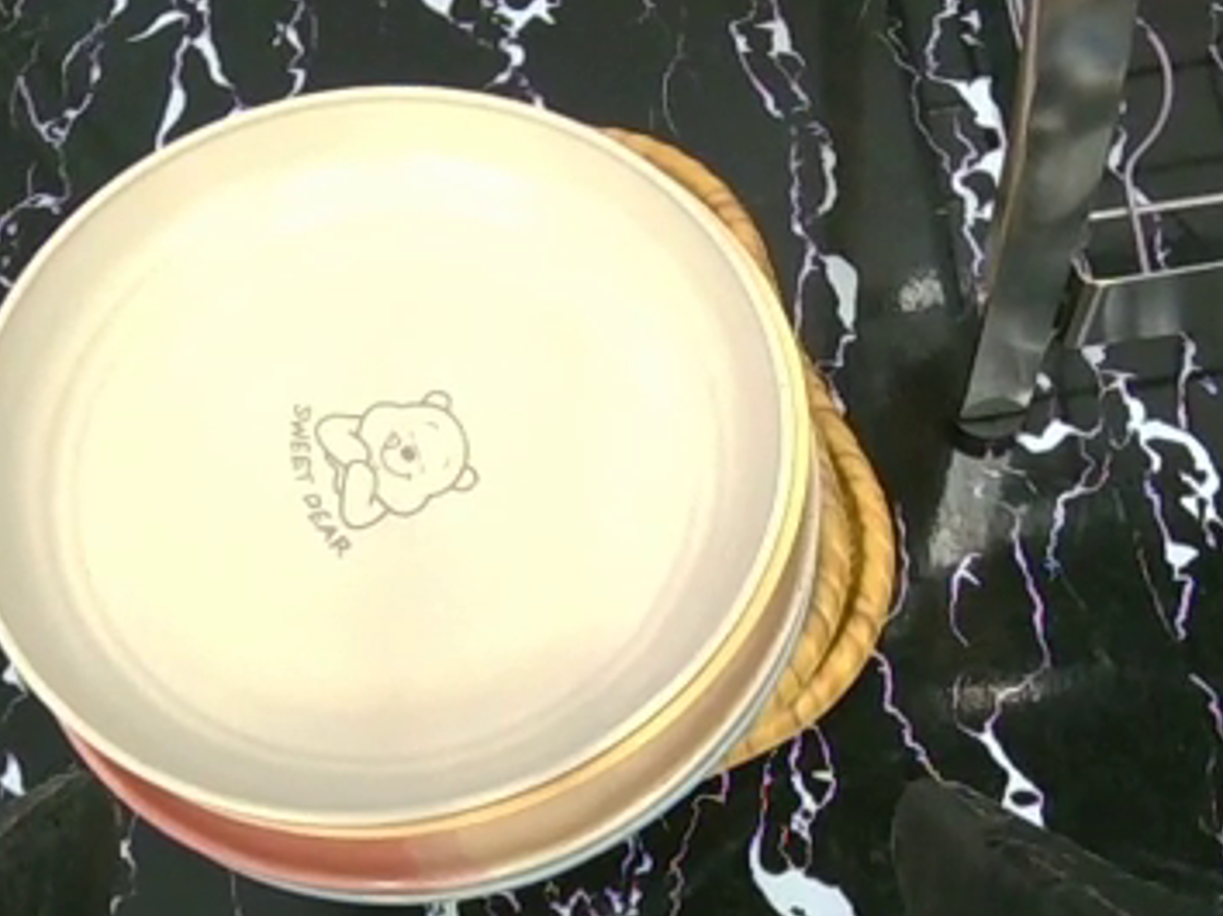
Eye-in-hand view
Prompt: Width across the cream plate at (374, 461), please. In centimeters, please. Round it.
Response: 19 centimeters

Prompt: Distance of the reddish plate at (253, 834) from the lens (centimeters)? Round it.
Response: 31 centimeters

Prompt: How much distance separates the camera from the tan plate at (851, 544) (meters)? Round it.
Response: 0.36 meters

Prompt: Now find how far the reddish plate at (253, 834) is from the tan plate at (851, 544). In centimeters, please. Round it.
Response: 17 centimeters

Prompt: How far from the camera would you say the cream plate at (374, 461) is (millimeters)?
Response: 334 millimeters

